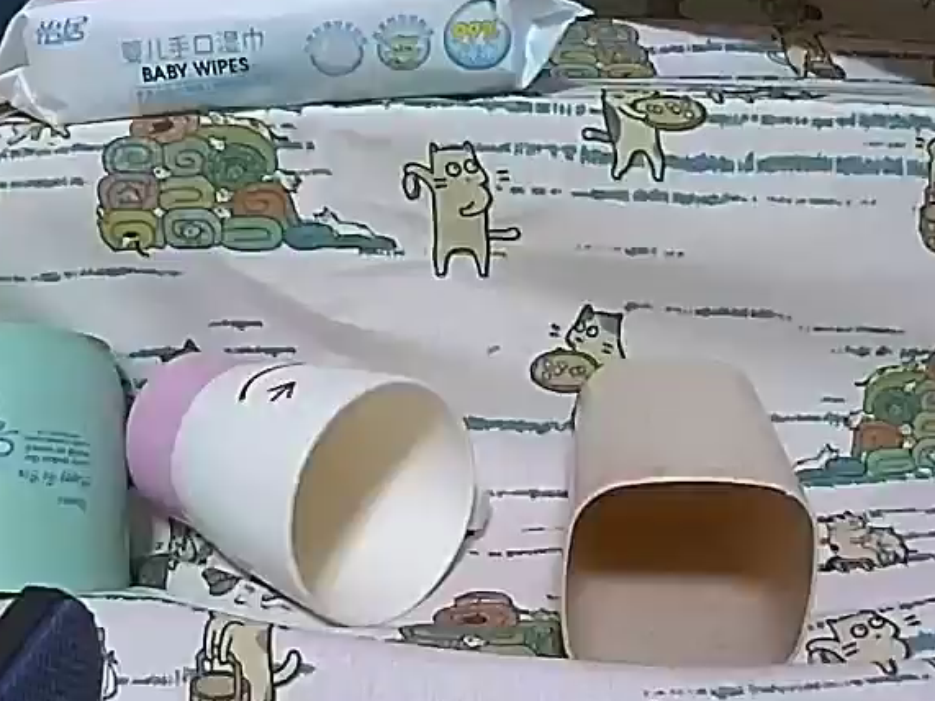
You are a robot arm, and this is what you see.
Say someone nudges the mint cup seen at x=9, y=443 straight toward the middle of the picture. Would it slide left or right? Answer: right
If every pixel's y is replaced by the image height minus y, which side of the beige square cup seen at x=690, y=531 does the mint cup seen at x=9, y=443 land on, left or right? Answer: left
A tool is carried from the beige square cup seen at x=690, y=531 straight over to the white cup seen at x=254, y=436. Does it head right or left in the picture? Answer: left
